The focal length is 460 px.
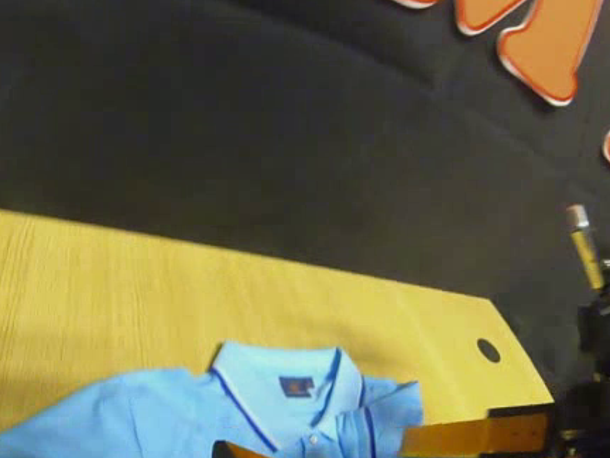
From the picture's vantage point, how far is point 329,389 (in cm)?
41.6

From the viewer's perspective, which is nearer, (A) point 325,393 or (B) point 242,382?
(B) point 242,382

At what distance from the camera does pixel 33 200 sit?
41.8 centimetres

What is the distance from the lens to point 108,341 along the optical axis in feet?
1.14

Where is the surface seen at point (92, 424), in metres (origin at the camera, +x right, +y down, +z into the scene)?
(-0.144, 0.164, 0.273)

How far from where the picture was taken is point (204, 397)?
13.18 inches

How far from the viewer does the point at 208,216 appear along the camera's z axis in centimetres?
50.4

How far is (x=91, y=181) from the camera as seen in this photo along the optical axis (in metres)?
0.43

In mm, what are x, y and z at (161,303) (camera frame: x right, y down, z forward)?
(-139, 83, 423)

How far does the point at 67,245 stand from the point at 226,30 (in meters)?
0.30

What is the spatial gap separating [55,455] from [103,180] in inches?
12.25

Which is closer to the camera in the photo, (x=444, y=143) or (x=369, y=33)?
(x=369, y=33)

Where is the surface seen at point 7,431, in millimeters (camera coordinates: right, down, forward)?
(-192, 163, 231)

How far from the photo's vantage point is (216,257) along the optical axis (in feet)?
1.74

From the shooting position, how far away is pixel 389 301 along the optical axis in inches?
24.95

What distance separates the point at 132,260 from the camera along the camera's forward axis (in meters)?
0.45

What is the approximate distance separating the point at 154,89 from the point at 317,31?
0.17 meters

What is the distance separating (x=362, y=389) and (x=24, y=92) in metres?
0.46

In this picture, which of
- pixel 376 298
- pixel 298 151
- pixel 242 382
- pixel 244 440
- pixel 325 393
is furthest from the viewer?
pixel 376 298

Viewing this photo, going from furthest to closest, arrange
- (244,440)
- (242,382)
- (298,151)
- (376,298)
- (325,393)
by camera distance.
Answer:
(376,298) > (298,151) > (325,393) > (242,382) > (244,440)

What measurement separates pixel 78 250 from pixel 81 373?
6.79 inches

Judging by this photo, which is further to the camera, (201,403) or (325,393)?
(325,393)

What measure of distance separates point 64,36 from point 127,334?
311 mm
